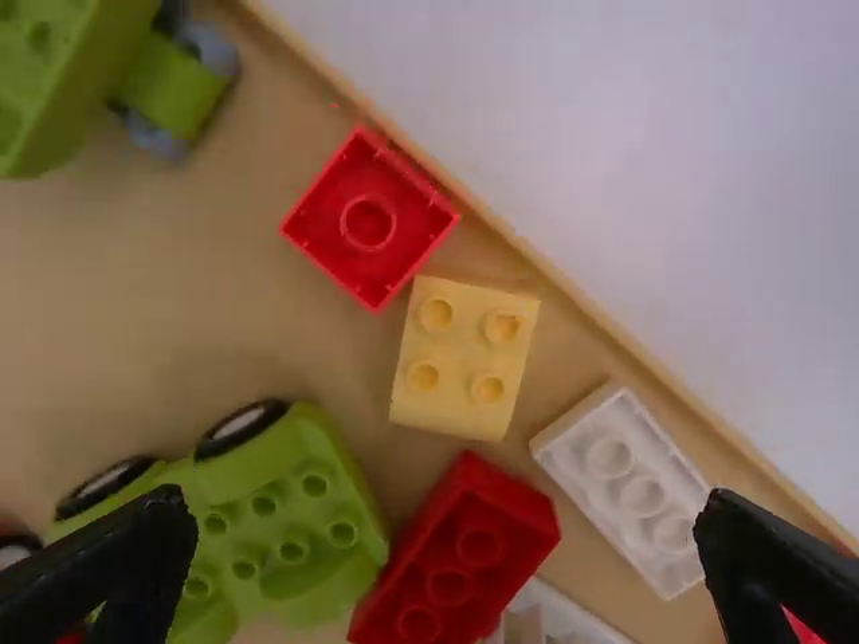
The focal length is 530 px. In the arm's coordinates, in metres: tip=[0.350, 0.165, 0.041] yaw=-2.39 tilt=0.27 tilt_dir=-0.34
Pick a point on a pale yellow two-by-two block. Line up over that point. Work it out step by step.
Pale yellow two-by-two block: at (463, 357)
Spot straight below the gripper: (464, 422)
Gap right in the image ≈ 0.000 m
Gap up in the image ≈ 0.018 m
Image right, in the arm's axes = (cos(yaw), sin(yaw)) = (cos(-2.39), sin(-2.39)) = (-0.731, -0.683)
Image up, in the arm's axes = (-sin(yaw), cos(yaw)) = (0.683, -0.731)
Move = gap right * image right + gap up * image up = 0.000 * (-0.731, -0.683) + 0.018 * (0.683, -0.731) = (0.012, -0.013) m
New position = tip + move = (0.350, 0.165) + (0.012, -0.013) = (0.362, 0.152) m
Distance to move = sqrt(0.012^2 + (-0.013)^2) = 0.018 m
Lined up to begin with (within 0.02 m)? 0.018 < 0.02, so yes
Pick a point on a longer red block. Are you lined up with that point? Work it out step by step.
Longer red block: at (463, 554)
Spot straight below the gripper: (464, 422)
Gap right in the image ≈ 0.000 m
Gap up in the image ≈ -0.040 m
Image right, in the arm's axes = (cos(yaw), sin(yaw)) = (cos(-2.39), sin(-2.39)) = (-0.731, -0.683)
Image up, in the arm's axes = (-sin(yaw), cos(yaw)) = (0.683, -0.731)
Move = gap right * image right + gap up * image up = 0.000 * (-0.731, -0.683) + (-0.040) * (0.683, -0.731) = (-0.027, 0.029) m
New position = tip + move = (0.350, 0.165) + (-0.027, 0.029) = (0.323, 0.194) m
Distance to move = sqrt((-0.027)^2 + 0.029^2) = 0.040 m
Lined up (within 0.02 m)? 0.040 >= 0.02, so no
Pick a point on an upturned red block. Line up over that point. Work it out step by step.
Upturned red block: at (371, 220)
Spot straight below the gripper: (464, 422)
Gap right in the image ≈ -0.022 m
Gap up in the image ≈ 0.052 m
Image right, in the arm's axes = (cos(yaw), sin(yaw)) = (cos(-2.39), sin(-2.39)) = (-0.731, -0.683)
Image up, in the arm's axes = (-sin(yaw), cos(yaw)) = (0.683, -0.731)
Move = gap right * image right + gap up * image up = -0.022 * (-0.731, -0.683) + 0.052 * (0.683, -0.731) = (0.052, -0.023) m
New position = tip + move = (0.350, 0.165) + (0.052, -0.023) = (0.402, 0.142) m
Distance to move = sqrt(0.052^2 + (-0.023)^2) = 0.057 m
Lined up to begin with (within 0.02 m)? 0.057 >= 0.02, so no
